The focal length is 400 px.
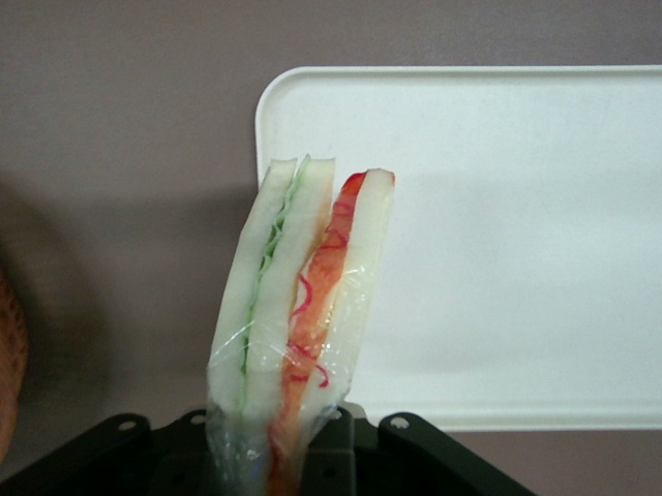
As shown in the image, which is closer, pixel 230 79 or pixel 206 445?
pixel 206 445

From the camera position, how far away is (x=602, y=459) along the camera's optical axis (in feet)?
1.128

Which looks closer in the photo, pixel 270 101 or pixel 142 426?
pixel 142 426

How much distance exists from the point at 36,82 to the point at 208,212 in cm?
14.0

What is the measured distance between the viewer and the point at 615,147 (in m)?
0.279

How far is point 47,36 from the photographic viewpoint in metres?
0.262

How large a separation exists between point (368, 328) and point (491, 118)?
6.90 inches

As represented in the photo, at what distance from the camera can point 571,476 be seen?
0.349 m

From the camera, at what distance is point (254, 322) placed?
11.9 centimetres

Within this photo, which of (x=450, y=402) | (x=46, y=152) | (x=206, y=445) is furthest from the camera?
(x=450, y=402)

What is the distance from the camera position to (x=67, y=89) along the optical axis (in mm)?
270

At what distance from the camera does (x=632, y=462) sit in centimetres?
34.5

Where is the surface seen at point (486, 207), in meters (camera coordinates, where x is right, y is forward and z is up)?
(0.110, 0.289, 0.033)

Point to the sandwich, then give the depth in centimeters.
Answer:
(301, 311), 12.1 centimeters

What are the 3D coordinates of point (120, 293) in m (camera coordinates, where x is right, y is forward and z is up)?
(-0.164, 0.306, -0.031)

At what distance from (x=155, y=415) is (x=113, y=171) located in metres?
0.201

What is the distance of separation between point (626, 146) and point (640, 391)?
0.653 ft

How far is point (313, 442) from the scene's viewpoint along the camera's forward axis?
0.332 feet
